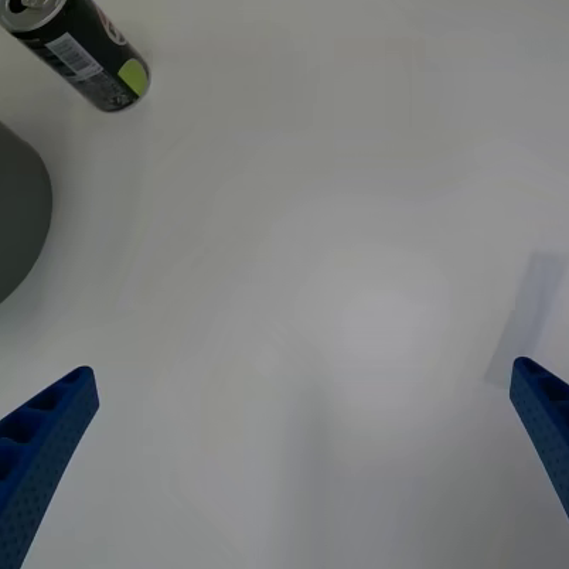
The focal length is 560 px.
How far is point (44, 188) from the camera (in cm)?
40.1
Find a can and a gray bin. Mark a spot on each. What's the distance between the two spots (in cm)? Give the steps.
Can: pixel (74, 38), depth ≈ 34.1 cm
Gray bin: pixel (0, 220), depth ≈ 35.8 cm
Offset in the image plane ≈ 12.4 cm
Depth offset = 35.8 − 34.1 = 1.7 cm
Straight-line distance = √(offset in the image plane² + depth offset²) = √(12.4² + 1.7²) = 12.5 cm
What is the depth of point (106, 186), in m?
0.401
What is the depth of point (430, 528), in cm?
29.4
